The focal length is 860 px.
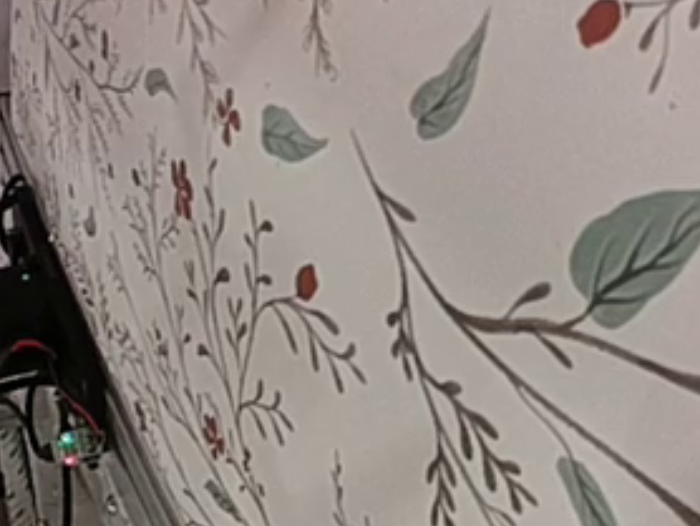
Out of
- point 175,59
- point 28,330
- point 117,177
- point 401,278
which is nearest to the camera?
point 401,278

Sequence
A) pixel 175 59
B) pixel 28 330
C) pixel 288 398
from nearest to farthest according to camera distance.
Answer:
pixel 288 398 → pixel 175 59 → pixel 28 330

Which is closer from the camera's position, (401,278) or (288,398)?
(401,278)

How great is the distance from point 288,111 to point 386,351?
0.058 metres

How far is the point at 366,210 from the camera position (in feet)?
0.537

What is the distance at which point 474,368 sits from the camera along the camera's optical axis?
0.458 feet

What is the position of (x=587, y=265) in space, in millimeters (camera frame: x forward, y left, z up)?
(114, -32, 0)

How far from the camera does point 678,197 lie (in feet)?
0.322

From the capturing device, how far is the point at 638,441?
10.9cm

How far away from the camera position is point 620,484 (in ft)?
0.369

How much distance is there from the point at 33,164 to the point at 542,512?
0.447m

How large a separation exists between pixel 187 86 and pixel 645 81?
6.53 inches

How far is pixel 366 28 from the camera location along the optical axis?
0.507 feet

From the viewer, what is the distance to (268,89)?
0.195 m

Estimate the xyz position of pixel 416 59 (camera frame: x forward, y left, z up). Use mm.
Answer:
(143, -11, 34)

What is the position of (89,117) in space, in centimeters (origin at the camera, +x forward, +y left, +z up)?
(35.4, 11.1, 6.4)

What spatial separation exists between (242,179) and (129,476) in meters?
0.226

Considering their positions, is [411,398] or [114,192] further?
[114,192]

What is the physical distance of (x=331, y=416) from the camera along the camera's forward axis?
0.620ft

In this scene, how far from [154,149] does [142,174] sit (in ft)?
0.058

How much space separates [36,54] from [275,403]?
0.326 m

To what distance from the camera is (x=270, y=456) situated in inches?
8.86

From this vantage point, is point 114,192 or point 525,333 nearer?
point 525,333
